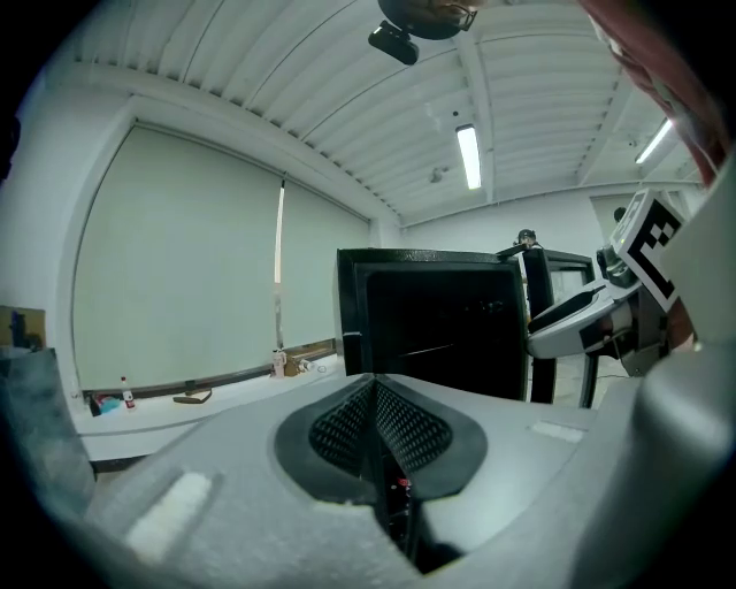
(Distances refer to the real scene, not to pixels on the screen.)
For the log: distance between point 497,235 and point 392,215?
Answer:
About 2.07 m.
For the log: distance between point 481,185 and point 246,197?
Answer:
About 3.07 m.
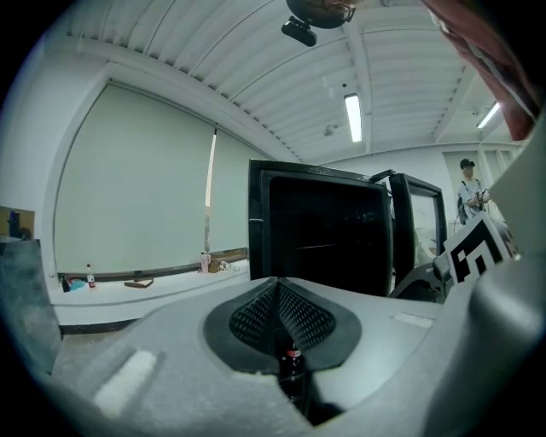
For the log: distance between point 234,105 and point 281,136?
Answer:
About 1.26 m.
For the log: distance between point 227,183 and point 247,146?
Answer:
About 1.00 m.
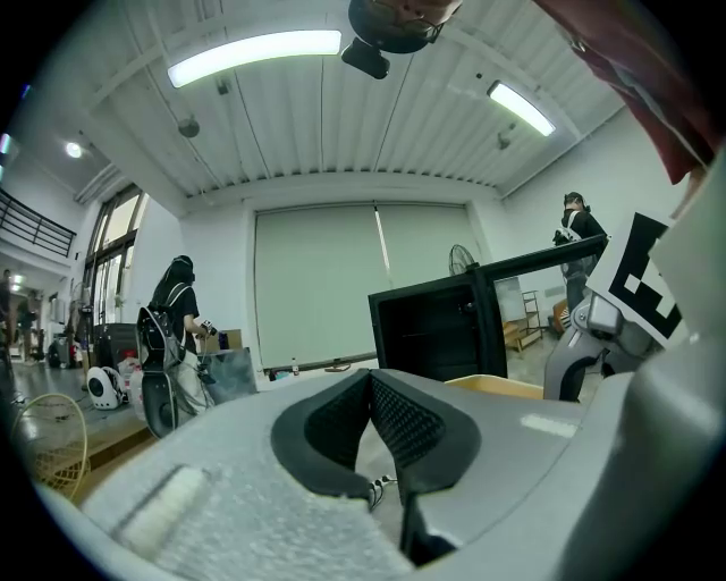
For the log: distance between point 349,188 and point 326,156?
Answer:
About 0.53 m.
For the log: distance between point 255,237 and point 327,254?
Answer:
About 1.01 m.
